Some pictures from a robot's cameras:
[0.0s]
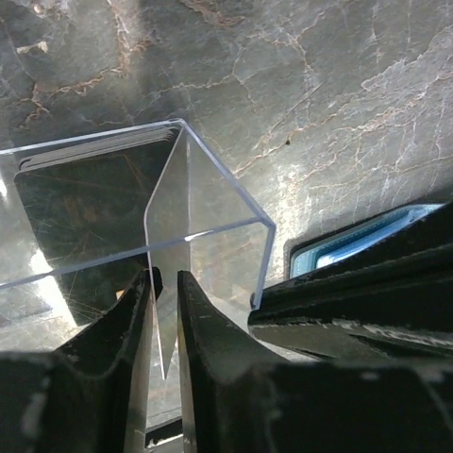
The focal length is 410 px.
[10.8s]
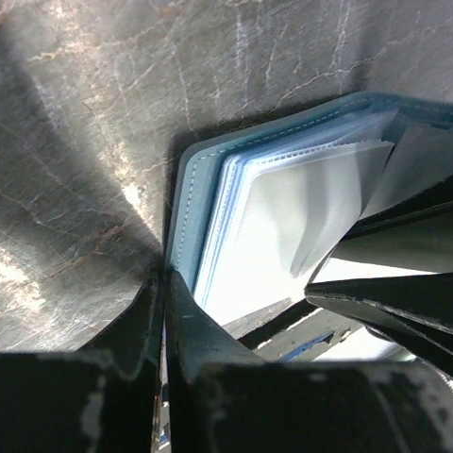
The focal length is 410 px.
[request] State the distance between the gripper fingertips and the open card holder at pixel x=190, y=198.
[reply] Around 40 mm.
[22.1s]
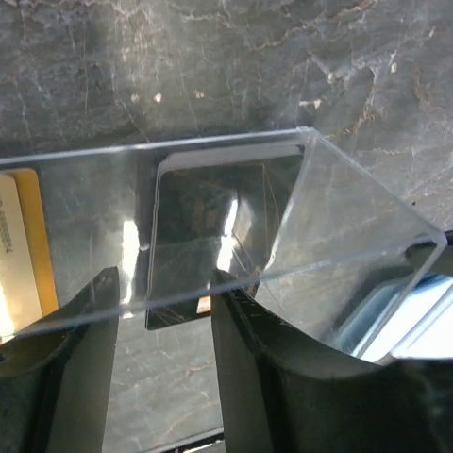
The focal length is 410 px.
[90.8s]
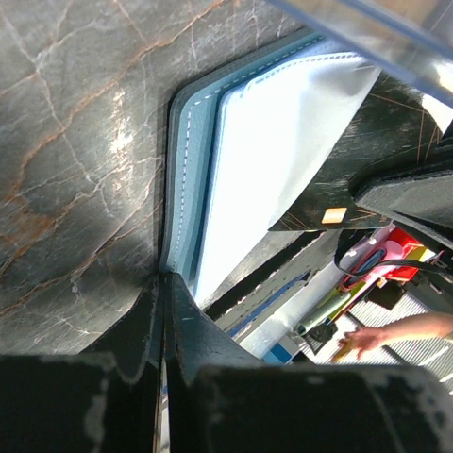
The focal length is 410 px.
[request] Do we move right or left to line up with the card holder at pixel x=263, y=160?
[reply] Right.
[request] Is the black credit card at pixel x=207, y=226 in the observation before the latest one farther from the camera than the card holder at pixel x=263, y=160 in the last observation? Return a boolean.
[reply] True
